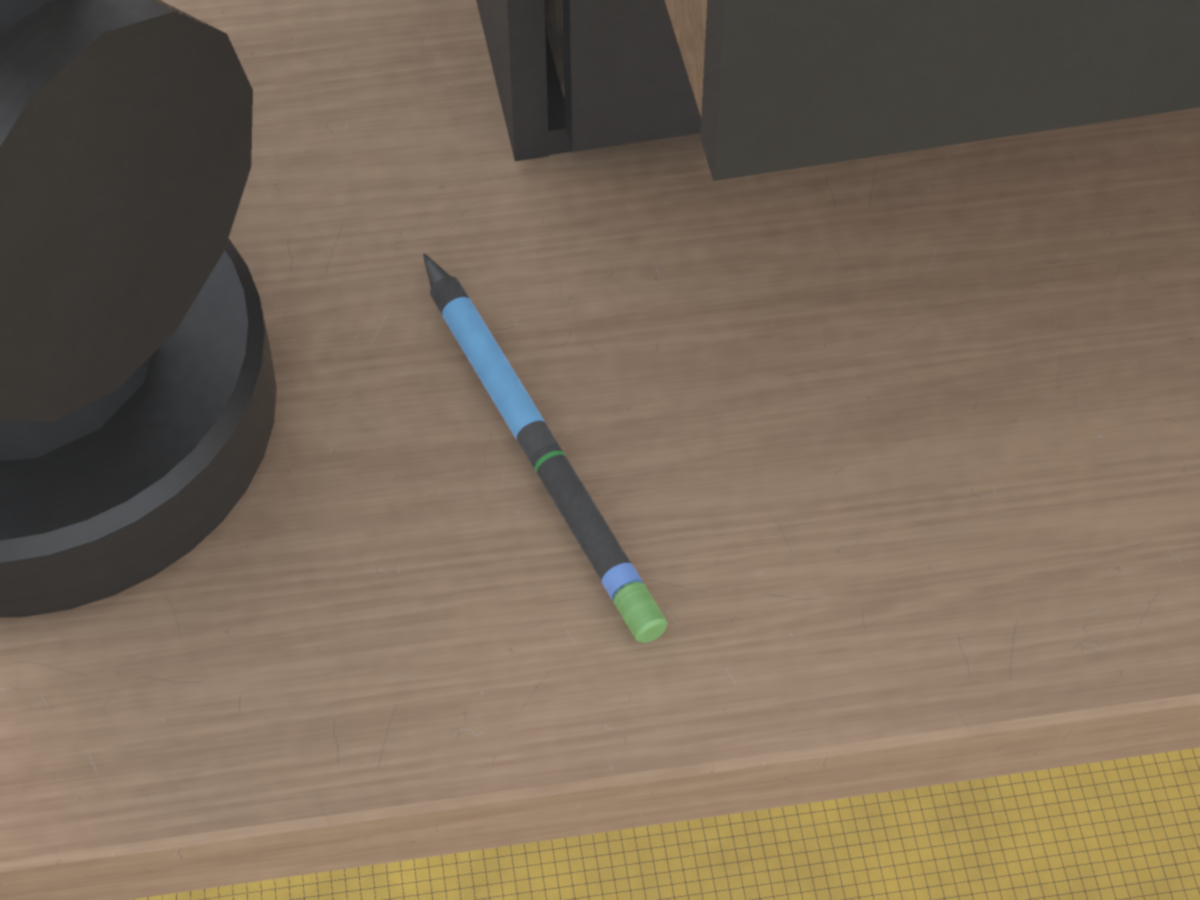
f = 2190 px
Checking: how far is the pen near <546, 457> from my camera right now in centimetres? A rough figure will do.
Approx. 60 centimetres
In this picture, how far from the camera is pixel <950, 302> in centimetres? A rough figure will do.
Approx. 65 centimetres
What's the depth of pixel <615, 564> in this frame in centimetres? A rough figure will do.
Approx. 58 centimetres
